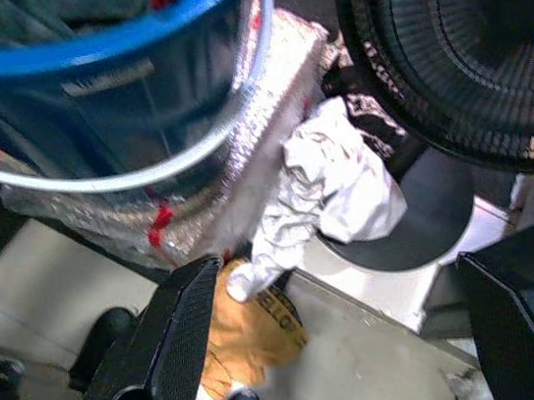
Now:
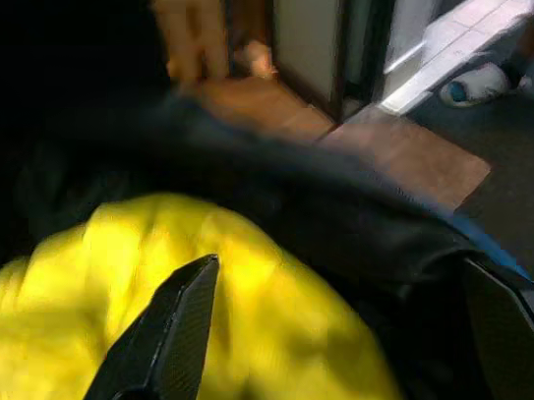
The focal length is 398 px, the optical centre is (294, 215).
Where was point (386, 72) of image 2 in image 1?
out of view
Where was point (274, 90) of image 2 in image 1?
out of view
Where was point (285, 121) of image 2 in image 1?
out of view
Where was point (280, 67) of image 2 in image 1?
out of view
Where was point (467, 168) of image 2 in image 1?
out of view
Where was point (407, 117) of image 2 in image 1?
out of view
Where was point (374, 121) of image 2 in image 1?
out of view
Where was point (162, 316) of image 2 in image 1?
on the gripper
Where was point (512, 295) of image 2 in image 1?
on the gripper
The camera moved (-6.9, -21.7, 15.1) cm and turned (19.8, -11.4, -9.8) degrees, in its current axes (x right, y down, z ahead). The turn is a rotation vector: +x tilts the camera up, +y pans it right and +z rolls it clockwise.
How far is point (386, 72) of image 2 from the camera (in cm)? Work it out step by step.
Same point in image 1: out of view, so can't triangulate
Depth by eye ≈ 102.2 cm
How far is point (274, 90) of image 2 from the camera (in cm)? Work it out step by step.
Same point in image 1: out of view, so can't triangulate
Depth by eye ≈ 110.9 cm
